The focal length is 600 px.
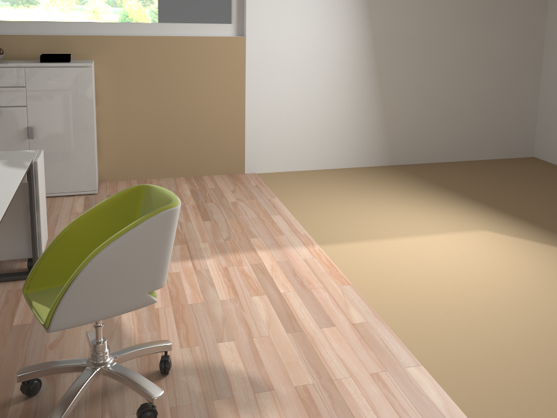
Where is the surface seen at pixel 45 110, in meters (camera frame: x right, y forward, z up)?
(-1.86, 4.79, 0.79)

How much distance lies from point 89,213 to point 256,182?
309cm

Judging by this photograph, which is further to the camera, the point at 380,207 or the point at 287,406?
the point at 380,207

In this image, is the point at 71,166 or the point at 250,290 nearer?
the point at 250,290

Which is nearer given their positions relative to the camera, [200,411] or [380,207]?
[200,411]

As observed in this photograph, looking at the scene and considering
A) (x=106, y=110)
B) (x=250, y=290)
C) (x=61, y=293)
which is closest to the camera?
(x=61, y=293)

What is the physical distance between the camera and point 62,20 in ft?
16.5

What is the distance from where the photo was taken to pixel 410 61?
588 cm

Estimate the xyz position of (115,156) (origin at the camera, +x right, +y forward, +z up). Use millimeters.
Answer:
(-1464, 5427, 476)

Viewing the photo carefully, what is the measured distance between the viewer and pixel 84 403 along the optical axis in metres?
2.56

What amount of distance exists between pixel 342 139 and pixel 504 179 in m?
1.61

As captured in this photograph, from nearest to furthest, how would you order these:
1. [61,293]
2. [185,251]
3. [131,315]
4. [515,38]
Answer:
[61,293] → [131,315] → [185,251] → [515,38]

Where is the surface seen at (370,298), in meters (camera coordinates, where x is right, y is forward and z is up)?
(0.51, 3.41, -0.49)

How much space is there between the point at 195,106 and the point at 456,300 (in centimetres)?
307

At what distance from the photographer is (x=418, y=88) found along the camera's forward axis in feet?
19.7

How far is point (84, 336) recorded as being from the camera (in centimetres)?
303

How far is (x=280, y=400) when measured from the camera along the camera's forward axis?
2.58 metres

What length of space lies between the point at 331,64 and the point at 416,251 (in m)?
2.37

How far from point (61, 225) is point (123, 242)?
2371 millimetres

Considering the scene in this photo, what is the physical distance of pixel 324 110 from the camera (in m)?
5.81

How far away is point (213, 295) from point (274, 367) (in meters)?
0.76

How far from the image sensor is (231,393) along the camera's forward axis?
8.59 ft

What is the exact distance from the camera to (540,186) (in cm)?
552
